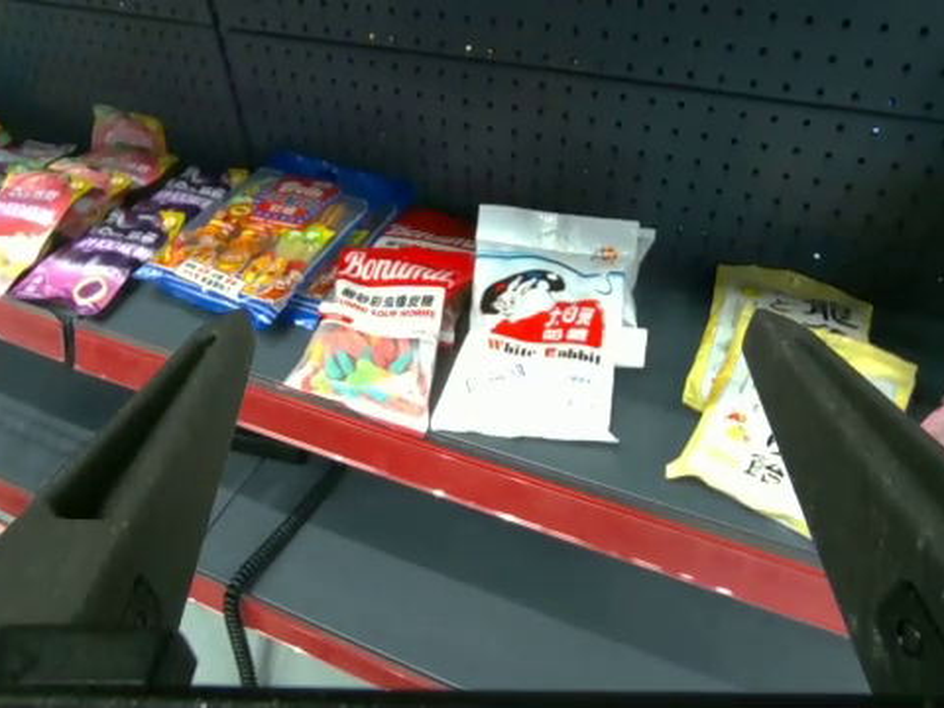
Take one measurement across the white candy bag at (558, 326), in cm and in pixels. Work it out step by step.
True size ≈ 11.8 cm
Edge pixels: (471, 318), (618, 333)
Apparent size = √((618 - 471)² + (333 - 318)²) = 148 px
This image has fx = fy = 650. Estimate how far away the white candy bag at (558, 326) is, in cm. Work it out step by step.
Distance = focal length · true size / apparent size = 650 · 11.8 / 148 = 51.8 cm
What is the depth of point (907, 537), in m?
0.080
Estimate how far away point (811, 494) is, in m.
0.106
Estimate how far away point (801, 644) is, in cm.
76.7
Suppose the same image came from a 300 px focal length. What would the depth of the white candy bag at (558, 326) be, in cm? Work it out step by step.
Distance = focal length · true size / apparent size = 300 · 11.8 / 148 = 23.9 cm
